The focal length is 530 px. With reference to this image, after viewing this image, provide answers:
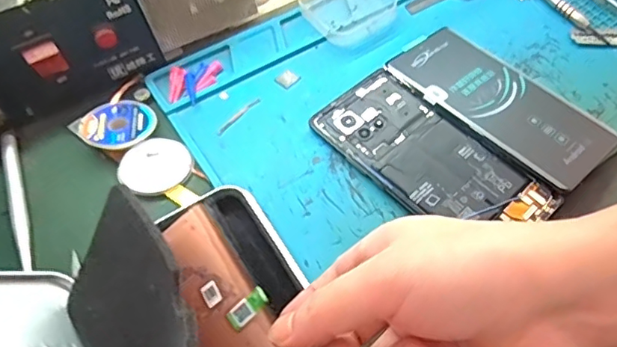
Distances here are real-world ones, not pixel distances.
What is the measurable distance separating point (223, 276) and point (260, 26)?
22.2 cm

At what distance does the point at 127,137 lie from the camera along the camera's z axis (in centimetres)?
37.7

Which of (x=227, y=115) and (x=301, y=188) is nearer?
(x=301, y=188)

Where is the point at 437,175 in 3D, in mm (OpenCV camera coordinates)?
(83, 1, 330)

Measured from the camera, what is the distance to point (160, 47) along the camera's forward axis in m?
0.419

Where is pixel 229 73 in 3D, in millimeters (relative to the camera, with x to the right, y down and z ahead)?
(-54, -72, 411)

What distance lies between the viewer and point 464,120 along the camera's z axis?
0.347 meters

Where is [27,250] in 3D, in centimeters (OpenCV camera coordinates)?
(-15.9, 4.6, 34.9)

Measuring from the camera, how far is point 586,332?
0.172 meters

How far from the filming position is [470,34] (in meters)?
0.403

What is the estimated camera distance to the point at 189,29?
42.3cm

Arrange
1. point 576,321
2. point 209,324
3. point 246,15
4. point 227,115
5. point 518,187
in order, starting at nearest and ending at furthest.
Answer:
1. point 576,321
2. point 209,324
3. point 518,187
4. point 227,115
5. point 246,15

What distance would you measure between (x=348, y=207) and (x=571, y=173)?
0.469 ft

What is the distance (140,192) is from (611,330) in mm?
286

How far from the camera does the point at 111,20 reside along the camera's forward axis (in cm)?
37.6

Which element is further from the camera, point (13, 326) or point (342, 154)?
point (342, 154)

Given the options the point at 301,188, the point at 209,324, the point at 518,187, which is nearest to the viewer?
the point at 209,324

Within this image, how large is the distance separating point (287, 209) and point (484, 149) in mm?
133

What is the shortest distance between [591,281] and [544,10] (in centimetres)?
31.1

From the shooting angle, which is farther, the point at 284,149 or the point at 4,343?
the point at 284,149

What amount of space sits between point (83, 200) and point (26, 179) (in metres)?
0.038

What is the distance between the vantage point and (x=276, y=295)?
0.307m

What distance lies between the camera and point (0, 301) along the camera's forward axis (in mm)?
299
